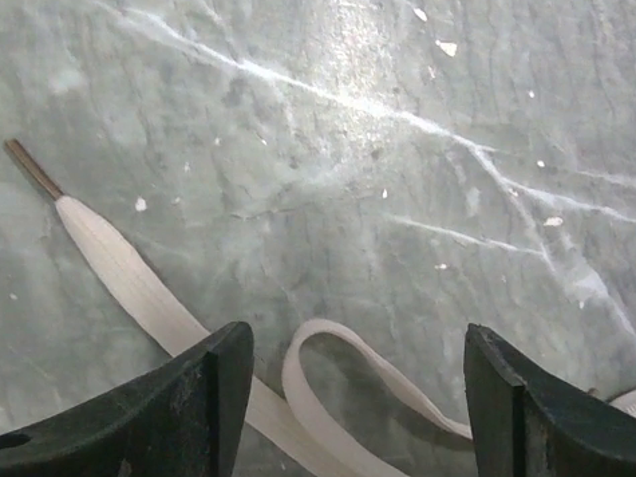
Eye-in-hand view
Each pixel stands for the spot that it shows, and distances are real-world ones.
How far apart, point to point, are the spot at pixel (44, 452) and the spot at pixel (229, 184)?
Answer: about 4 inches
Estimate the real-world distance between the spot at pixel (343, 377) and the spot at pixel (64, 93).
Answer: about 4 inches
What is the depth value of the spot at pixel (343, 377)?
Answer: about 7 inches
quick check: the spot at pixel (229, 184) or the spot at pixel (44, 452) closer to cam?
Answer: the spot at pixel (44, 452)
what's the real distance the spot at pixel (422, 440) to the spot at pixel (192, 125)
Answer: about 5 inches
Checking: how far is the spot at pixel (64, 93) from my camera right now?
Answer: about 6 inches
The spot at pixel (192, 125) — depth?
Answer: about 6 inches
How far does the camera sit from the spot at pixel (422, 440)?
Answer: about 7 inches
